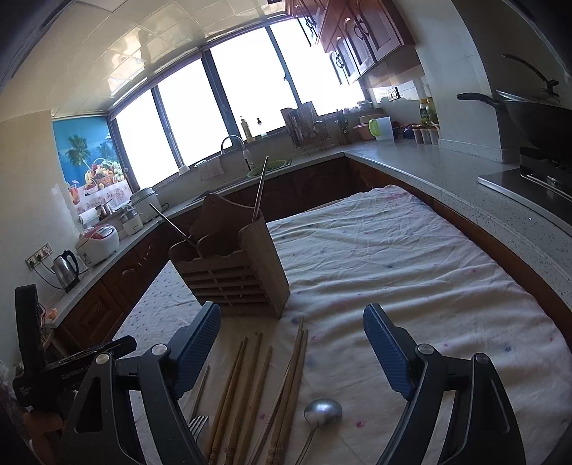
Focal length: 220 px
I wonder if the spot at pixel [163, 232] is further away from the camera than the spot at pixel [374, 245]. Return a boolean.
True

How far back from the lens is the spot at pixel [447, 234] (cm)? No need to be exact.
32 cm

How far apart are the spot at pixel [151, 334] and the spot at pixel [177, 302] in real space, point to point (cm)? No need to be exact.
10 cm

Which object has the greater depth, the spot at pixel [474, 178] or the spot at pixel [298, 140]?
The spot at pixel [298, 140]

Find which of the spot at pixel [177, 302] and the spot at pixel [151, 334] lies farther from the camera.
The spot at pixel [177, 302]

